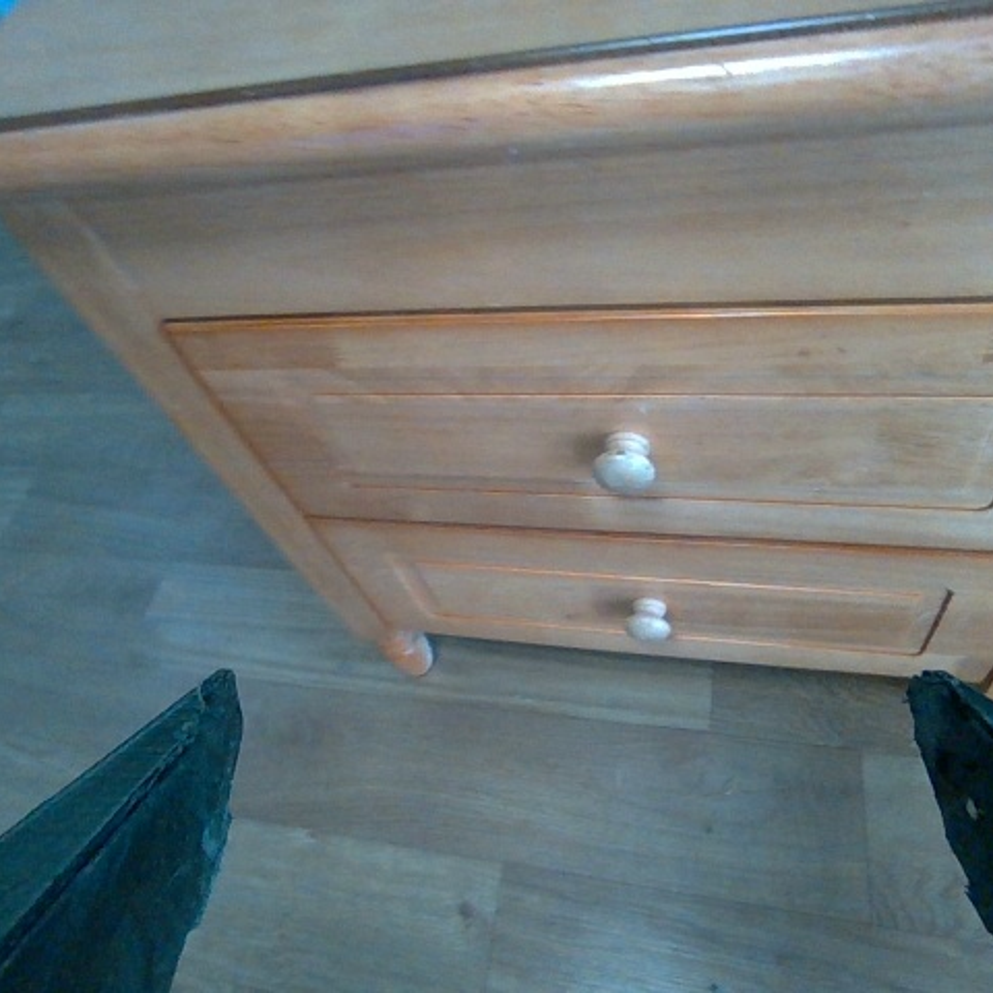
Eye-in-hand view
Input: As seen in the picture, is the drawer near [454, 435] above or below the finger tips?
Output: above
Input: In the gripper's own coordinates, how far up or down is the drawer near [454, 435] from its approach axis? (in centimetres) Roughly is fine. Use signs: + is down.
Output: 9
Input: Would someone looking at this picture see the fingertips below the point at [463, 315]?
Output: yes
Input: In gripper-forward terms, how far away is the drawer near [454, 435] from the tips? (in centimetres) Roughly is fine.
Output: 26
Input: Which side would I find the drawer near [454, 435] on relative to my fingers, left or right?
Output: left
